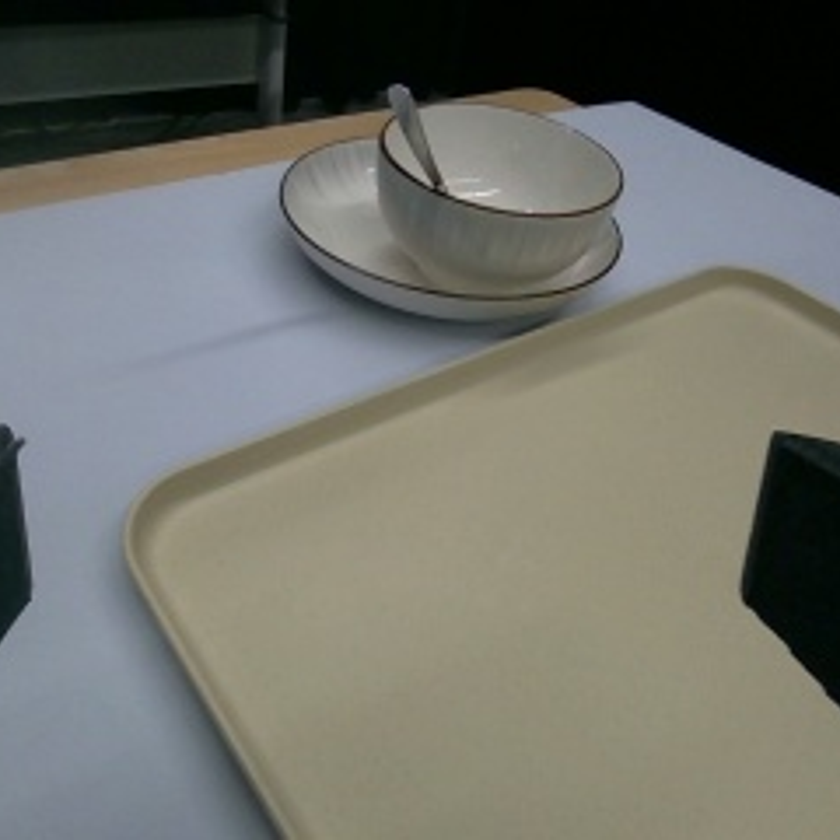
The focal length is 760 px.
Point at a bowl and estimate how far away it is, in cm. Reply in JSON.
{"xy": [498, 232], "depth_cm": 32.4}
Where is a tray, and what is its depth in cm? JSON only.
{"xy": [439, 572], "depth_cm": 26.0}
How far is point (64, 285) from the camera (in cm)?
37.4
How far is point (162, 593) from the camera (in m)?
0.242
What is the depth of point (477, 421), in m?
0.318
